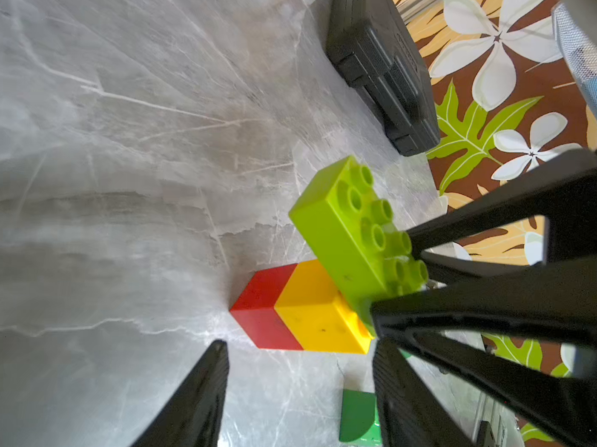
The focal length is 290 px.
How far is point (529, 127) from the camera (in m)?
0.557
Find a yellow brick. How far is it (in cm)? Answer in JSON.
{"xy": [326, 327], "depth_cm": 13.5}
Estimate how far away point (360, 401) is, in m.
0.215
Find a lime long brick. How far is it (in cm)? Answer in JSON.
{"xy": [341, 217], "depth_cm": 9.7}
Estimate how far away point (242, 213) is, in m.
0.197
